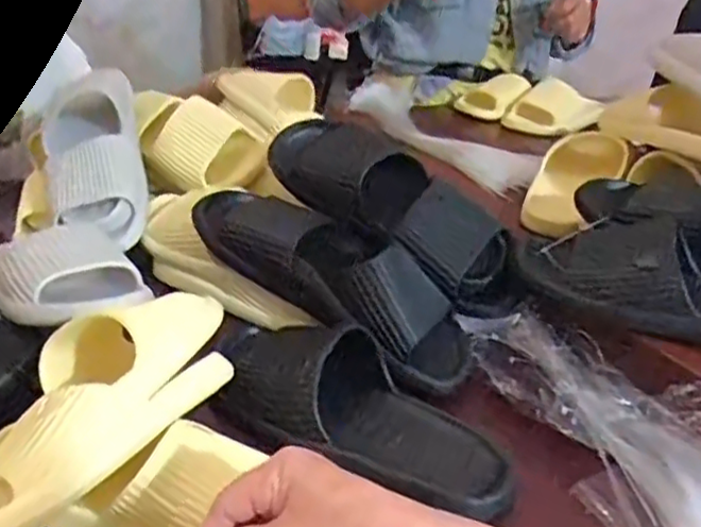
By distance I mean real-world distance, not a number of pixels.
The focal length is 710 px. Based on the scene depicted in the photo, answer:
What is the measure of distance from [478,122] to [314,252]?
596 millimetres

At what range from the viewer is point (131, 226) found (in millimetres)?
759

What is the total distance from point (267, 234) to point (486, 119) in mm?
564

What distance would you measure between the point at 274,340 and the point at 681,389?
0.328 metres

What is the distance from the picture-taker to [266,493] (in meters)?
0.361

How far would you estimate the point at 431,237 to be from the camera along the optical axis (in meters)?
0.656

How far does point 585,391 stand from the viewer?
568 mm

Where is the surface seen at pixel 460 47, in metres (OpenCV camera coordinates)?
(0.174, -0.341, 1.123)

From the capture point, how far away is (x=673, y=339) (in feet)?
1.862

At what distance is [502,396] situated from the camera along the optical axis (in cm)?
59.9

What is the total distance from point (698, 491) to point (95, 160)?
0.659m

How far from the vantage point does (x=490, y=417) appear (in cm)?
57.7

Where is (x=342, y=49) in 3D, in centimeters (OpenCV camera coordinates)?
(-3.2, -84.9, 282.2)

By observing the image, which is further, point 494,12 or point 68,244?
point 494,12

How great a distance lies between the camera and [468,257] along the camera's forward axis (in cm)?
64.8

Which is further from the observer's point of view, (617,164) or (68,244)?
(617,164)

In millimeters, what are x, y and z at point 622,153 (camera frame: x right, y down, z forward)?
(308, -124, 805)

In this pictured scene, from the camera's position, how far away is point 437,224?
0.654m

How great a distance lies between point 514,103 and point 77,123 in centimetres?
63.7

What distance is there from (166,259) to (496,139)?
602 mm

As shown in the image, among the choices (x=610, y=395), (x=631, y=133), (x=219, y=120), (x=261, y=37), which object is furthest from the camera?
(x=261, y=37)

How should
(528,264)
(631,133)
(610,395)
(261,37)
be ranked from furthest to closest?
1. (261,37)
2. (631,133)
3. (528,264)
4. (610,395)

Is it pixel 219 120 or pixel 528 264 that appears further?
pixel 219 120
